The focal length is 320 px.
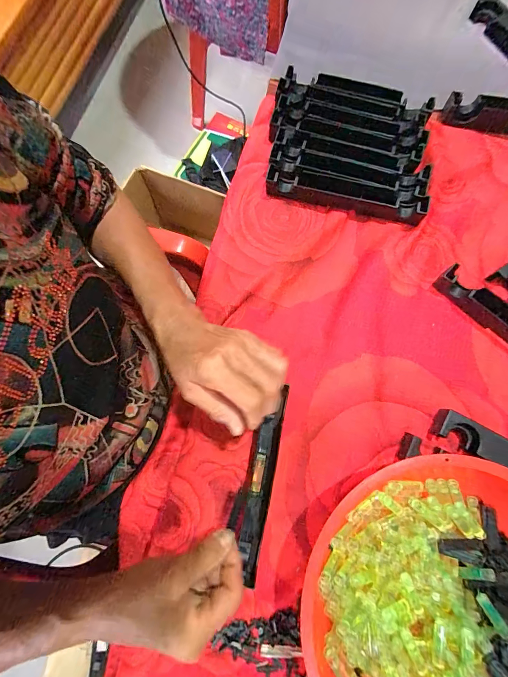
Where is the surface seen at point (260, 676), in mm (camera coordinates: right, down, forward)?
(8, 326, 308)

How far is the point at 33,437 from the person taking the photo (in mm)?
230

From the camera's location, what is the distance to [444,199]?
0.408 metres

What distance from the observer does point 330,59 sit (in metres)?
0.495

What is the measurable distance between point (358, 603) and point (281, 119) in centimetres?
53.3

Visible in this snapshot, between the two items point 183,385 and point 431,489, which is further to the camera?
point 431,489

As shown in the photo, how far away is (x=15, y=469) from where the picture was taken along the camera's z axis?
8.78 inches

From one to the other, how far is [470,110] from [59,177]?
20.09 inches

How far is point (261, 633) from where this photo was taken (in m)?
0.315

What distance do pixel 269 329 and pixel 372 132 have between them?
0.946 feet

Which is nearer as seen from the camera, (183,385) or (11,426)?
(11,426)

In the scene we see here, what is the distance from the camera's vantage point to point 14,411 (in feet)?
0.708

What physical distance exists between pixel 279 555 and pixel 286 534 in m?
0.021

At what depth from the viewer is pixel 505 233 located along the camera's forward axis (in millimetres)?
401

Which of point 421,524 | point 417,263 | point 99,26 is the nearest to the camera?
point 421,524

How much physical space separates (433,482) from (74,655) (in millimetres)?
714

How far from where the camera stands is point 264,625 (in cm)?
31.5

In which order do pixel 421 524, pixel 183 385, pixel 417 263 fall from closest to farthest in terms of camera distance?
pixel 183 385 < pixel 421 524 < pixel 417 263

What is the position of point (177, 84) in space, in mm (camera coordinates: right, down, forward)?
(-232, -793, 1034)

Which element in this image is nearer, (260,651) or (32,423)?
(32,423)

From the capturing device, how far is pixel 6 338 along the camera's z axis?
19.9 centimetres

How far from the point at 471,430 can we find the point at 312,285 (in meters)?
0.228

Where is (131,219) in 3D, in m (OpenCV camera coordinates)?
(-0.125, -0.124, 0.344)
